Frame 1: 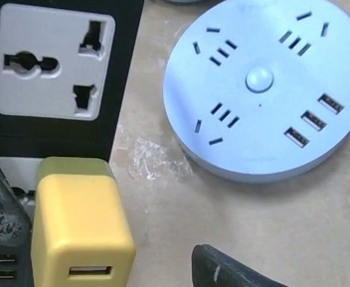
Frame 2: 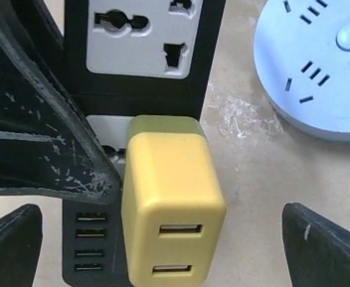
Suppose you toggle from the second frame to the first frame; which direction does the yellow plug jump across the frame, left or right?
left

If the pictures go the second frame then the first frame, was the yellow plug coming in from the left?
no

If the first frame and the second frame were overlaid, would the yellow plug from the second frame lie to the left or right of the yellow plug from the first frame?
right

